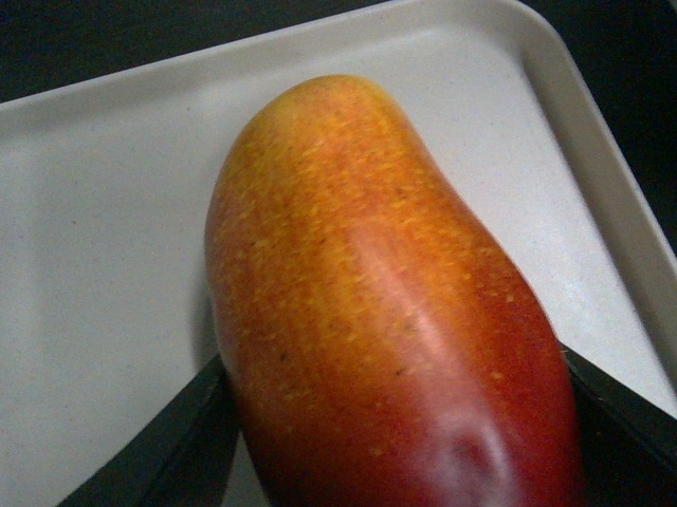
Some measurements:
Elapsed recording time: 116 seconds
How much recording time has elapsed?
116 seconds
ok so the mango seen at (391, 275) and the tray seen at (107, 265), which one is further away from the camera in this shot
The tray
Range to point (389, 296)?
6.4cm
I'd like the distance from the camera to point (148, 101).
14.0cm
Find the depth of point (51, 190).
13.6cm
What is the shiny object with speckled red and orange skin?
It looks like a mango.
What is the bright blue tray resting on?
The tray is off-white, on a dark surface.
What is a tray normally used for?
Holding or carrying items.
